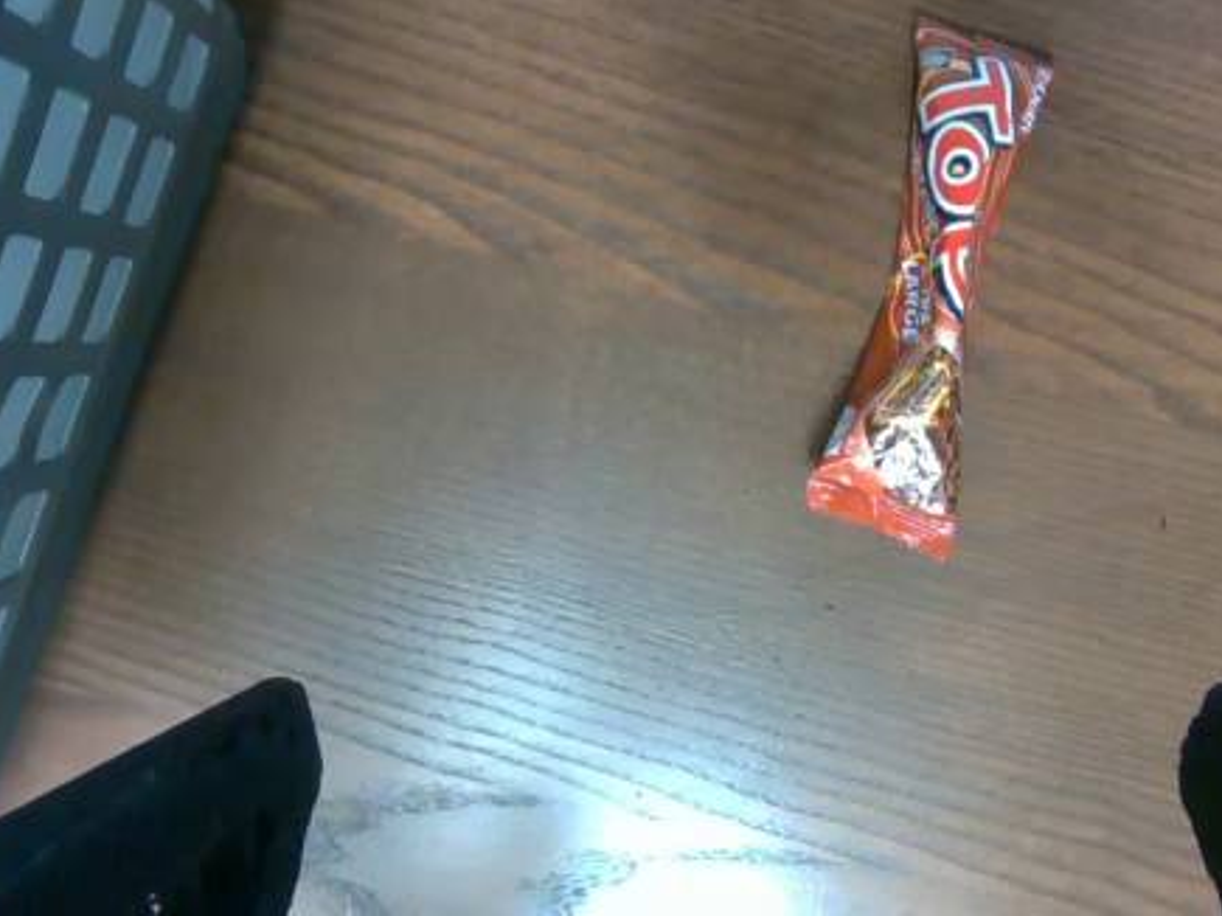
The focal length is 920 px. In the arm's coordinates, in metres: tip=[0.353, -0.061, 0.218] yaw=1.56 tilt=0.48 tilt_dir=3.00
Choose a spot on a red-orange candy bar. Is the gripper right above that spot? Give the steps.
Red-orange candy bar: at (886, 476)
Where the gripper would land: (696, 517)
Error right in the image ~ 0.062 m
Error up in the image ~ 0.017 m
Image right, in the arm's axes = (cos(yaw), sin(yaw)) = (cos(1.56), sin(1.56)) = (0.011, 1.000)
Image up, in the arm's axes = (-sin(yaw), cos(yaw)) = (-1.000, 0.011)
Move = error right * image right + error up * image up = 0.062 * (0.011, 1.000) + 0.017 * (-1.000, 0.011) = (-0.016, 0.062) m
Goal = tip + move = (0.353, -0.061) + (-0.016, 0.062) = (0.337, 0.001) m
Distance to move = sqrt((-0.016)**2 + 0.062**2) = 0.064 m
Lined up (within 0.02 m)? 0.064 >= 0.02, so no
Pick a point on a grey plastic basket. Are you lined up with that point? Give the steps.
Grey plastic basket: at (43, 57)
Where the gripper would land: (696, 517)
Error right in the image ~ -0.150 m
Error up in the image ~ 0.113 m
Image right, in the arm's axes = (cos(yaw), sin(yaw)) = (cos(1.56), sin(1.56)) = (0.011, 1.000)
Image up, in the arm's axes = (-sin(yaw), cos(yaw)) = (-1.000, 0.011)
Move = error right * image right + error up * image up = -0.150 * (0.011, 1.000) + 0.113 * (-1.000, 0.011) = (-0.115, -0.149) m
Goal = tip + move = (0.353, -0.061) + (-0.115, -0.149) = (0.238, -0.210) m
Distance to move = sqrt((-0.115)**2 + (-0.149)**2) = 0.188 m
Lined up (within 0.02 m)? 0.188 >= 0.02, so no
